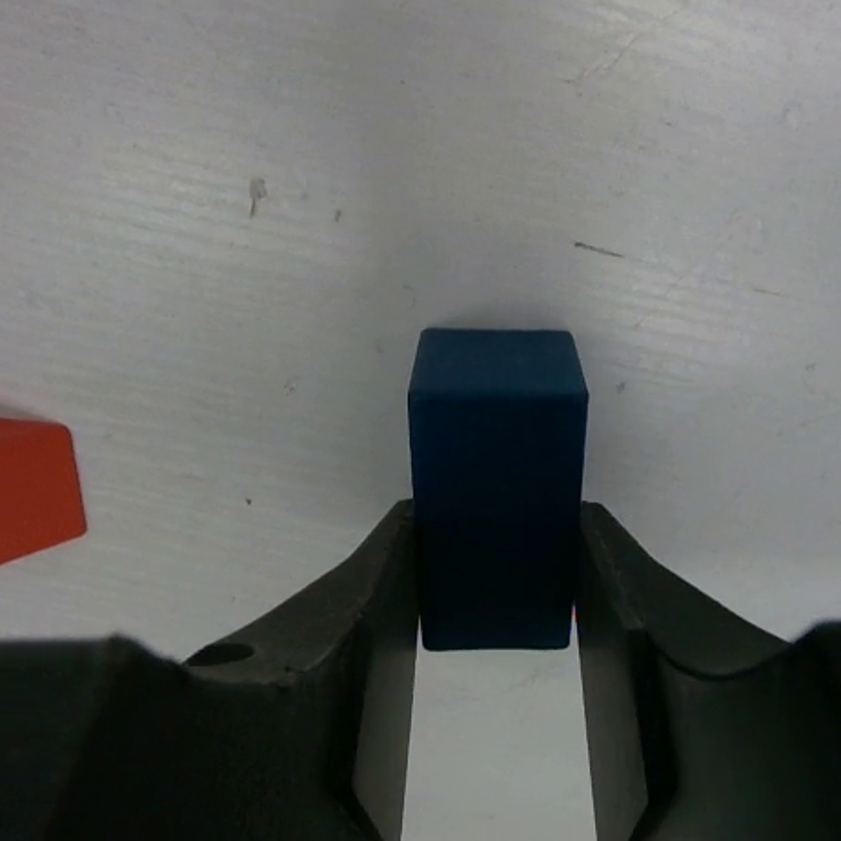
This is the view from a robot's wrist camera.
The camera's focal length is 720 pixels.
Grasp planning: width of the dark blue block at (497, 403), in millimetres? 30 mm.
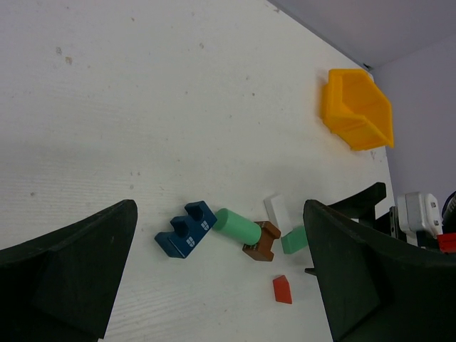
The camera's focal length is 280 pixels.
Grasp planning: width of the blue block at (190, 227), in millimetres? 36 mm.
